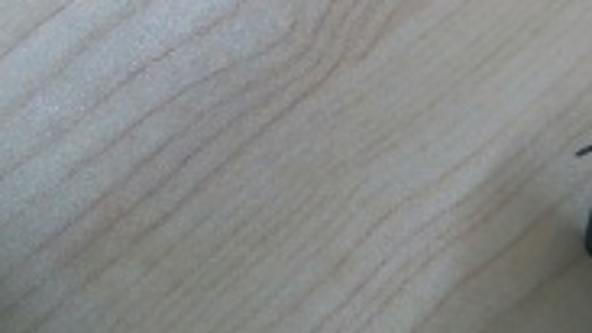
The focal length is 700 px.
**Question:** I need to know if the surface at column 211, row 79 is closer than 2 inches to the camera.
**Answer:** no

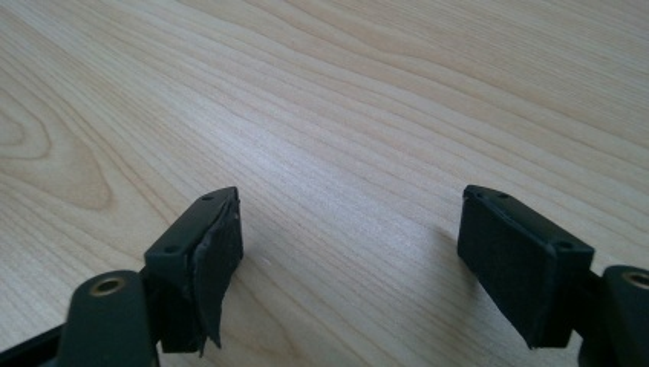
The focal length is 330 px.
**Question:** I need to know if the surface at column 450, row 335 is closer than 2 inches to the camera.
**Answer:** no

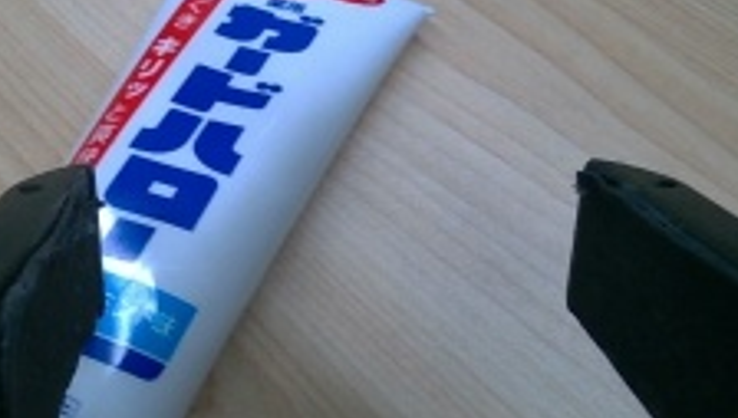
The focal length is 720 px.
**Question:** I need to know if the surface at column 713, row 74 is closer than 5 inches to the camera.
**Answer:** no

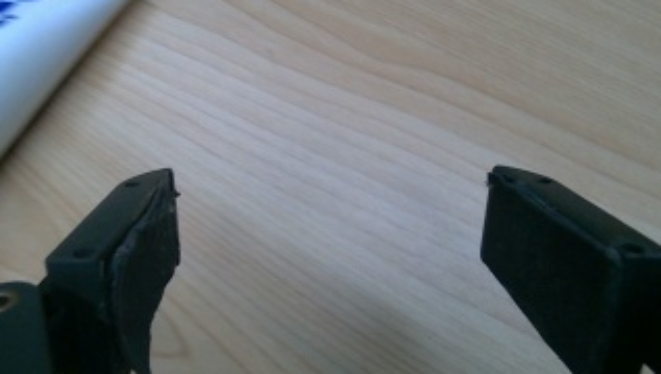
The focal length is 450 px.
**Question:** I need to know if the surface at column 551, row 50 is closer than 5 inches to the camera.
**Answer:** no

